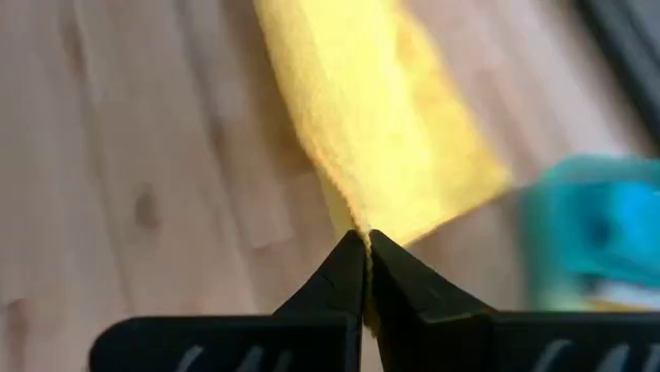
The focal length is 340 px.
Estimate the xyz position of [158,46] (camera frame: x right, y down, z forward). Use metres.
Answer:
(-0.163, -0.133, 0.320)

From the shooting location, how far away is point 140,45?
1.047 ft

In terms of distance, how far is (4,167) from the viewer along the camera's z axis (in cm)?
27.9

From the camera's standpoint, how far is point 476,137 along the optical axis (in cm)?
31.9

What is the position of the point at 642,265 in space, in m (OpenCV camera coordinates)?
(0.220, 0.056, 0.231)

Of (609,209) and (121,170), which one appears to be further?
(121,170)

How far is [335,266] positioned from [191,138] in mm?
260

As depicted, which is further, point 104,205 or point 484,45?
point 484,45

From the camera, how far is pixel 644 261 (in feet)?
0.758

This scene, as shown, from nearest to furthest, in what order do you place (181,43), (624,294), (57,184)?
(624,294) → (57,184) → (181,43)

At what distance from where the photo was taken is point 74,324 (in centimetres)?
25.4

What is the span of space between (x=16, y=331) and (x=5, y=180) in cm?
12.0

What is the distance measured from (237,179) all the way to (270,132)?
52mm

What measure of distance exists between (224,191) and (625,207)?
313mm

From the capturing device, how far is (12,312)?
252mm

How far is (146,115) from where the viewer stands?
0.301m

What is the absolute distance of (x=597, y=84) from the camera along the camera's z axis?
0.349 meters

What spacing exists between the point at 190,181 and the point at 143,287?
9.1 cm

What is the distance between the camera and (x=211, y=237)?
0.913 feet

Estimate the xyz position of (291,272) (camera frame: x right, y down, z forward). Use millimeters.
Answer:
(-32, 71, 277)

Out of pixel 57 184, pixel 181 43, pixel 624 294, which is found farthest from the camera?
pixel 181 43

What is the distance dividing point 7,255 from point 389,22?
1.243 ft

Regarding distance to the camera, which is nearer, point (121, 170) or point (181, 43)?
point (121, 170)
